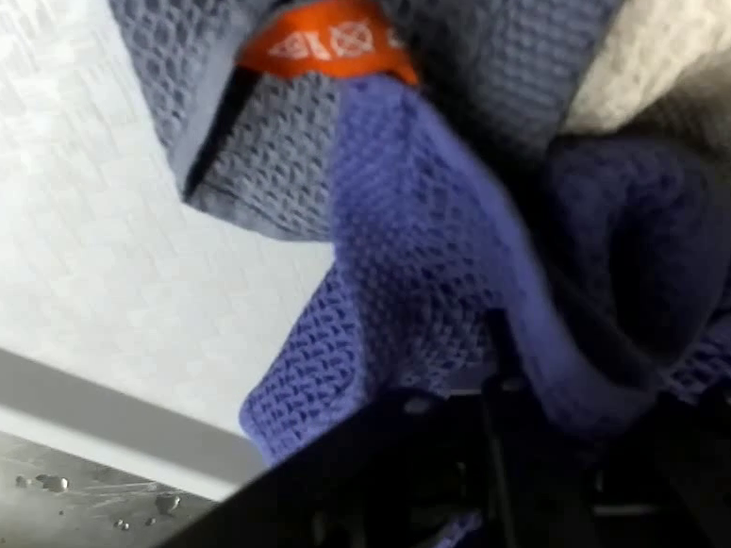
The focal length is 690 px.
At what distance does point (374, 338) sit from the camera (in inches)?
5.76

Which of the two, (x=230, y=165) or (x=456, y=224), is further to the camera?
(x=230, y=165)

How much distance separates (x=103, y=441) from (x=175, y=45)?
0.14 m

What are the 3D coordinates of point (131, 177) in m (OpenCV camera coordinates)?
(-0.062, -0.025, 0.186)

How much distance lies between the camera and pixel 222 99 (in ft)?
0.50

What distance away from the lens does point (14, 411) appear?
22.5 cm

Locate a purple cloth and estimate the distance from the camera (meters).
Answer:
[417,223], 0.141 meters

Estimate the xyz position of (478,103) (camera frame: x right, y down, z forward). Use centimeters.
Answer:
(2.2, -3.3, 13.1)

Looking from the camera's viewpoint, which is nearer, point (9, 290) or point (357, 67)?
point (357, 67)

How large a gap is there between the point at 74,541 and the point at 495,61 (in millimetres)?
525

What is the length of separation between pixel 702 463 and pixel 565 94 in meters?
0.07

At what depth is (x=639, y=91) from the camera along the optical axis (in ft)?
0.39

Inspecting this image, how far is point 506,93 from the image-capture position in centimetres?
12.6

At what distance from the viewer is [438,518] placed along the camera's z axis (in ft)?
0.39

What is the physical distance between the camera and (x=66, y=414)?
23.1 cm

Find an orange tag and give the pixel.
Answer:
(334, 41)

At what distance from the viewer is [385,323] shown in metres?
0.15

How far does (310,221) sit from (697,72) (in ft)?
0.31

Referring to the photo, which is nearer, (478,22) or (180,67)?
(478,22)

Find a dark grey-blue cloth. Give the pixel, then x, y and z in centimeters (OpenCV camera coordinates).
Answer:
(492, 24), at (2.3, -4.5, 12.2)
